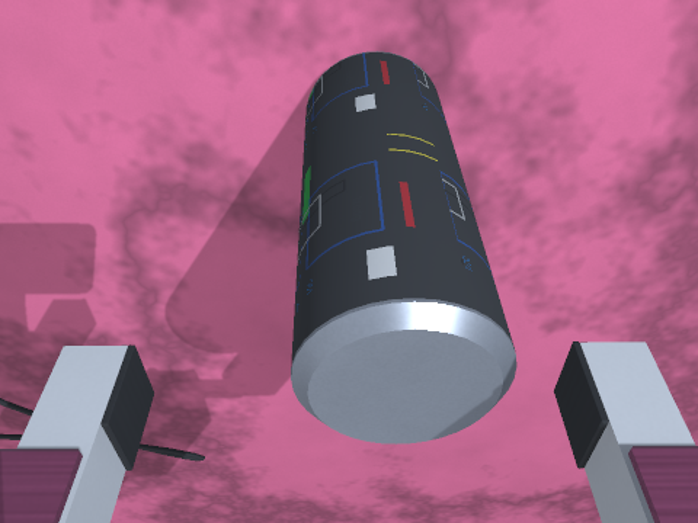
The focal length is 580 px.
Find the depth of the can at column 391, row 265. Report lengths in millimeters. 128 millimeters
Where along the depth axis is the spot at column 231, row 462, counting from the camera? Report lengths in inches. 16 inches
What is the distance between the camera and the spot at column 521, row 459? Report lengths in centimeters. 43 centimeters
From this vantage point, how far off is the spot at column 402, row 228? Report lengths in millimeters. 137 millimeters
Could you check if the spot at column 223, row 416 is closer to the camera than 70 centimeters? Yes
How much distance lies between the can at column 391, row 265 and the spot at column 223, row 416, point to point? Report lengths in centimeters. 28 centimeters
